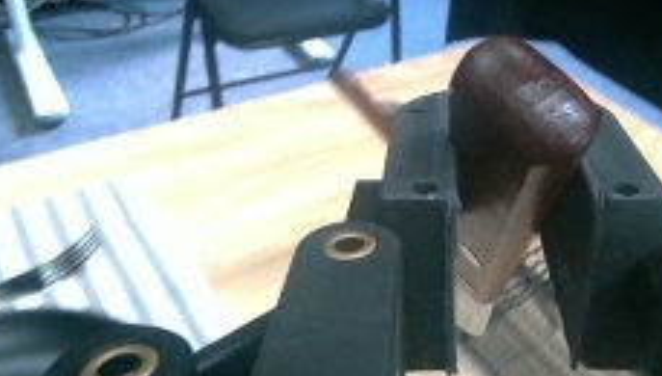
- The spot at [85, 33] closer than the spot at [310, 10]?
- No.
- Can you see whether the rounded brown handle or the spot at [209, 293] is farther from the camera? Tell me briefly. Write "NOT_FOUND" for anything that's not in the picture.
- The spot at [209, 293], it's more distant.
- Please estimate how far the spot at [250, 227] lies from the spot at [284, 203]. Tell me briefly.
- That's roughly 1.5 in.
